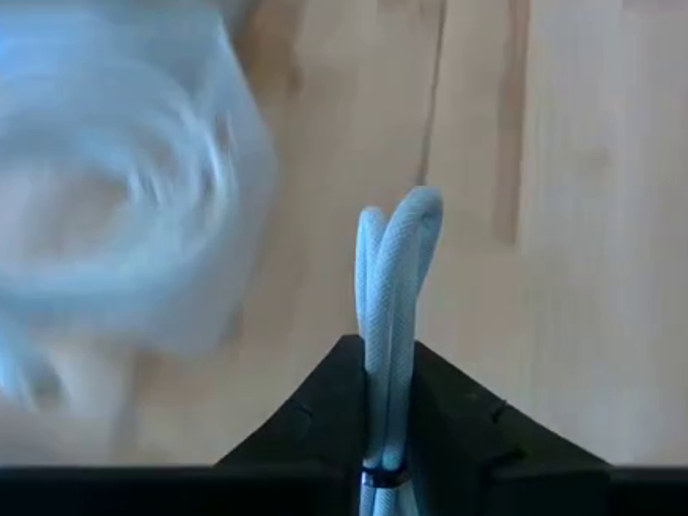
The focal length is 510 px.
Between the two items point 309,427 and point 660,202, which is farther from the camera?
point 660,202

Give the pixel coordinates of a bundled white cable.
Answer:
(391, 283)

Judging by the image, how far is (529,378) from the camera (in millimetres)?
201

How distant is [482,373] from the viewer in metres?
0.206

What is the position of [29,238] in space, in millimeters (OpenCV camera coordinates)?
(-188, -12, 300)

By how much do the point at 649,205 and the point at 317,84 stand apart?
0.578 feet

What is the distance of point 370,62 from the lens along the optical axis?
0.282 m

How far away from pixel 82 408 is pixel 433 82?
9.50 inches

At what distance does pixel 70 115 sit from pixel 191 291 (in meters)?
0.119

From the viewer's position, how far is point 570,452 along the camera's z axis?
61mm

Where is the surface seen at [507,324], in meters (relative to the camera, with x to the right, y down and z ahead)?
(0.068, 0.028, 0.211)

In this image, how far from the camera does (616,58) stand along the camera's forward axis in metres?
0.243

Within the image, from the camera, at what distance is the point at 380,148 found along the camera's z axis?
0.259 meters

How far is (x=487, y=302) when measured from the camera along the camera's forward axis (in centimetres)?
21.6

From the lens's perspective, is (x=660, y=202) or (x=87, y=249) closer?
(x=660, y=202)

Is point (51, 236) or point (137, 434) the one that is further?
point (51, 236)

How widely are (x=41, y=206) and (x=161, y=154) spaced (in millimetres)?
104

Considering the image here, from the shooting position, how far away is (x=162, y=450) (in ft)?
0.746
